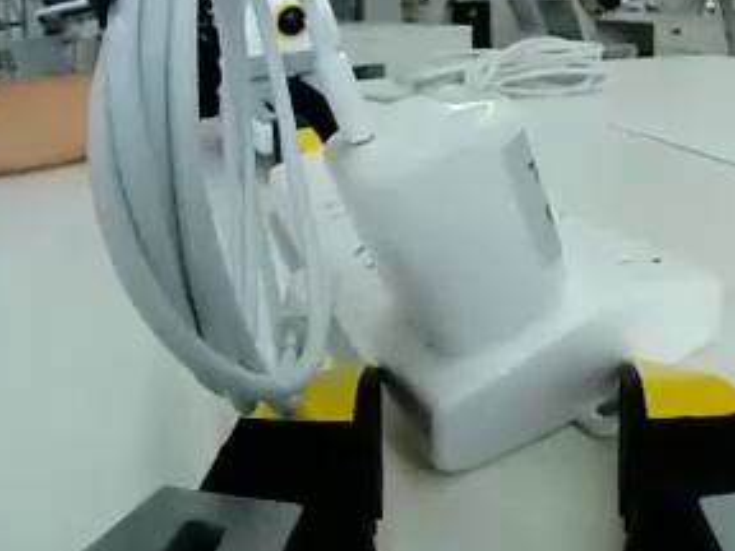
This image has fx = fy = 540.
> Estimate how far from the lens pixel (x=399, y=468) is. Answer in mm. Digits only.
129
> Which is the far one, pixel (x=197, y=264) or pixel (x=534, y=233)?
pixel (x=534, y=233)
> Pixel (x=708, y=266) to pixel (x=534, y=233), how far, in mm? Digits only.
124
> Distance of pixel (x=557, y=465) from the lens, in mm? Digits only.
120
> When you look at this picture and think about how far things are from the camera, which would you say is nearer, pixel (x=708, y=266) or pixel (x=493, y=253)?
pixel (x=493, y=253)
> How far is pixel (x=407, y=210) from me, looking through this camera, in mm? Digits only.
100
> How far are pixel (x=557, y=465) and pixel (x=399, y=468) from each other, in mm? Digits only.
38
